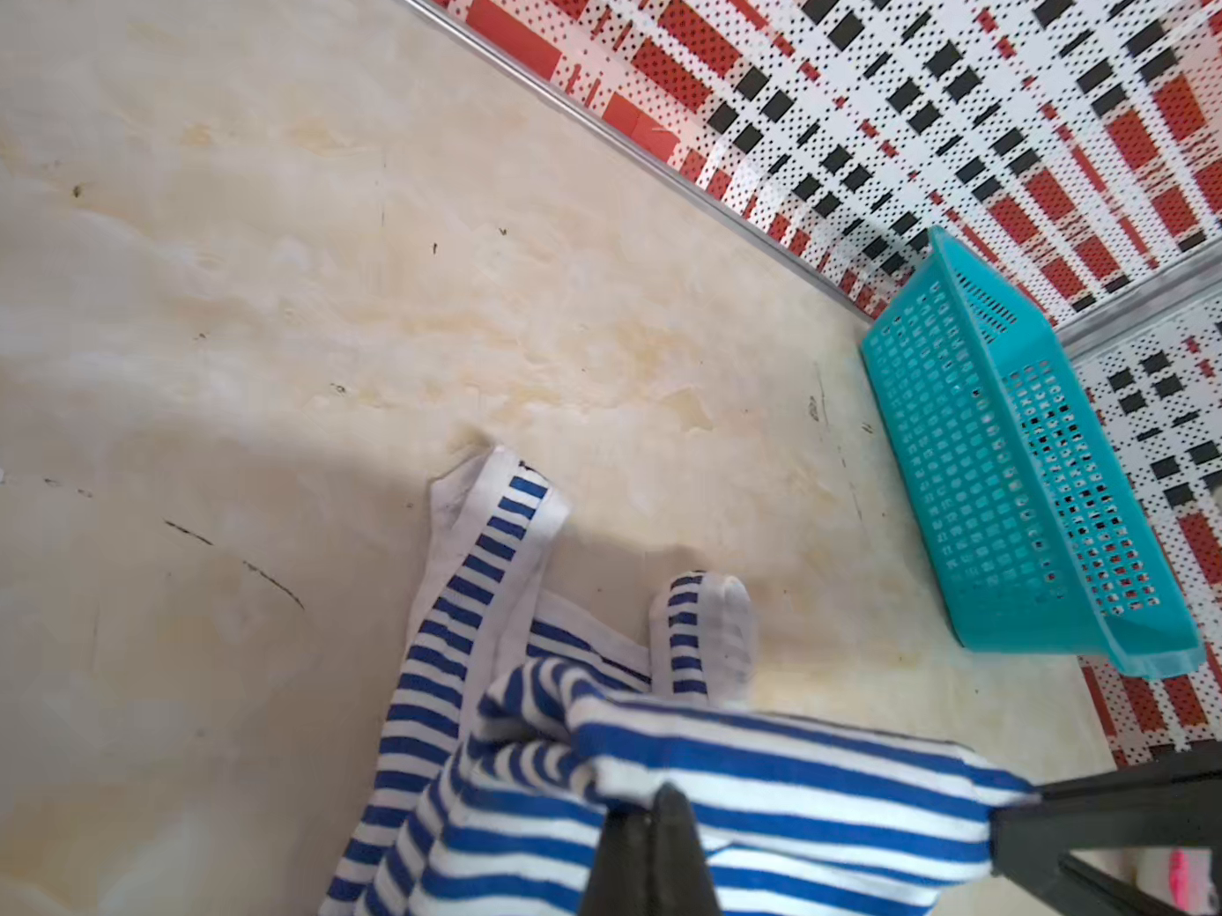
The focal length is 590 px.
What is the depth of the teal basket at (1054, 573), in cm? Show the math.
Physical span ≈ 29.6 cm
Edges: (908, 284), (1089, 653)
Span in the image = √((1089 - 908)² + (653 - 284)²) = 411 px
Depth = focal length · physical span / span in the image = 590 · 29.6 / 411 = 42.5 cm
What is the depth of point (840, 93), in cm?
47.8
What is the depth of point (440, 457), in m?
0.251
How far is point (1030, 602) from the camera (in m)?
0.410
